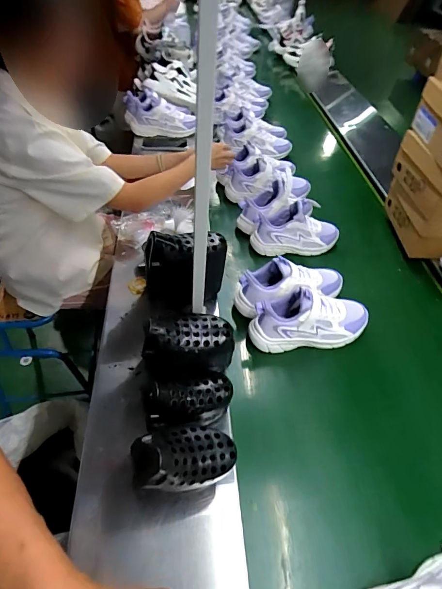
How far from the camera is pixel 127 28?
169.3cm

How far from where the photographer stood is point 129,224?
96.9 cm

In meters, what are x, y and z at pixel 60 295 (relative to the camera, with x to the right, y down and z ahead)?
(-0.440, 0.003, 1.019)

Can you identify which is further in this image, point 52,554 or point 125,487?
point 125,487

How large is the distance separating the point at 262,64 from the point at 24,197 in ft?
6.013

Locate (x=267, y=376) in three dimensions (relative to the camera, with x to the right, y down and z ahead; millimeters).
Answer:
(94, 165, 747)

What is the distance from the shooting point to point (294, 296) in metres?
0.735

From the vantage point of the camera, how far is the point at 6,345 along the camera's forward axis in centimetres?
112.1

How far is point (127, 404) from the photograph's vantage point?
2.090 ft

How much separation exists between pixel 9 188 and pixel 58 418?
0.722 m

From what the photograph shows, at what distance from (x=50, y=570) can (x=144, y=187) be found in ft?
2.572

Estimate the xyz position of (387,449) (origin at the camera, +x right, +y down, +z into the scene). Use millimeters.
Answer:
(293, 273, 653)

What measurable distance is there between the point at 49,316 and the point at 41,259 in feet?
0.564

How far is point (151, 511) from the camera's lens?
534 mm

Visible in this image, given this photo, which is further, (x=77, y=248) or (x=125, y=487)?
(x=77, y=248)

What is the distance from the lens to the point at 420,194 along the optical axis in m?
0.880

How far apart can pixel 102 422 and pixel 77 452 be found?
756 mm

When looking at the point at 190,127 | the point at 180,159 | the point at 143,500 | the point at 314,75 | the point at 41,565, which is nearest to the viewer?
the point at 41,565

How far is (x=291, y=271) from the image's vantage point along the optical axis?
0.766 m

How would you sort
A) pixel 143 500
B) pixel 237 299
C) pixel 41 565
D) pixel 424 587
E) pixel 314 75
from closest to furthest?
pixel 41 565
pixel 424 587
pixel 143 500
pixel 237 299
pixel 314 75

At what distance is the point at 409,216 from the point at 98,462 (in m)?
0.881

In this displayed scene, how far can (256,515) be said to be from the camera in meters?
0.555

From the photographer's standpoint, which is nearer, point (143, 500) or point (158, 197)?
point (143, 500)
